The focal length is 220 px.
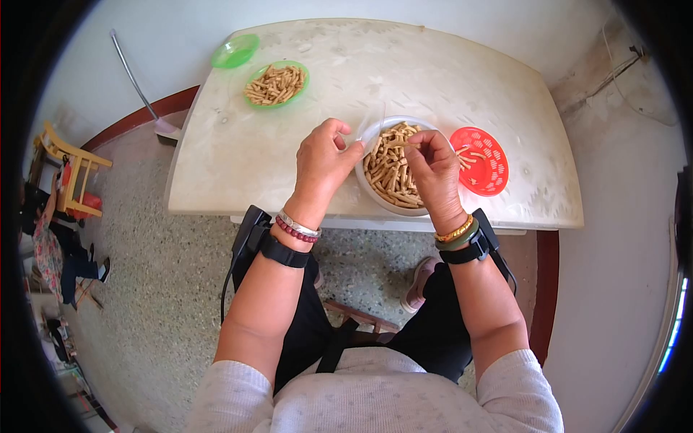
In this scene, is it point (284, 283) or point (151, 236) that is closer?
point (284, 283)

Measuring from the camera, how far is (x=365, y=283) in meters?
0.85

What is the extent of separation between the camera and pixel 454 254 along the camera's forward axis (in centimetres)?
28.7

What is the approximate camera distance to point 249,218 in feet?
0.90

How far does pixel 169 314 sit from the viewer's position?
77.2 cm

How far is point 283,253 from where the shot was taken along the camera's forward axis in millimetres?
254

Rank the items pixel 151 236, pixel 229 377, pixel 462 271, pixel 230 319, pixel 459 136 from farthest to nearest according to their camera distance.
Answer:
pixel 151 236
pixel 459 136
pixel 462 271
pixel 230 319
pixel 229 377

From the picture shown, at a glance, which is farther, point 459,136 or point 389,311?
point 389,311

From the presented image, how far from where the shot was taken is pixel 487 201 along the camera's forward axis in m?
0.46

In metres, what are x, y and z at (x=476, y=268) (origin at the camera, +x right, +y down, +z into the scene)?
(0.168, 0.064, 0.270)

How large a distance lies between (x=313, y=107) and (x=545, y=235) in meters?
1.25

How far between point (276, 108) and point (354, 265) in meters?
0.62

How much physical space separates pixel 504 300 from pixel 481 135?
37.9 centimetres

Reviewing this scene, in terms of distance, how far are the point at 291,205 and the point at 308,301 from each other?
18.9cm

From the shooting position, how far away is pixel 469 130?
43.9 centimetres

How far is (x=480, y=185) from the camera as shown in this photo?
0.46 m

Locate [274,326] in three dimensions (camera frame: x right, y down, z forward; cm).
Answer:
(-10.8, 14.0, 26.2)

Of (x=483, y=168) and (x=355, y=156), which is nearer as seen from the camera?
(x=355, y=156)

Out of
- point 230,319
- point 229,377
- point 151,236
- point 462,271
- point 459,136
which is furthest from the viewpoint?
point 151,236

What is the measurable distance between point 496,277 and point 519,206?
0.33m

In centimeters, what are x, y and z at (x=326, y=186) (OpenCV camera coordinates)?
(-3.3, -4.2, 25.7)

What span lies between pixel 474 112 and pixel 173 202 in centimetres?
83.7

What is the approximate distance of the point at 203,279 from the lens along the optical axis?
0.82 metres
